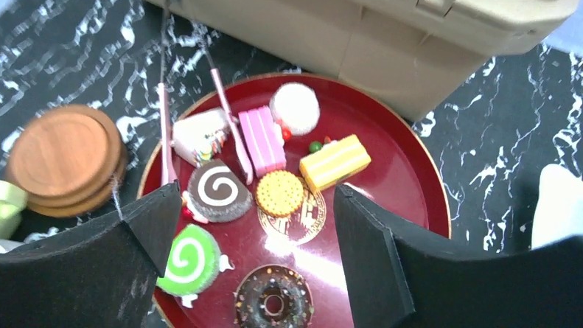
Query: Left or right: which direction should I push the green cookie at (x=191, y=274) to close its gap with the photo's centre line?
Result: right
Query: Measuring sideways from the green cookie at (x=191, y=274), which edge of the frame, right or left, could a ruler reach in the shortest distance?
Result: left
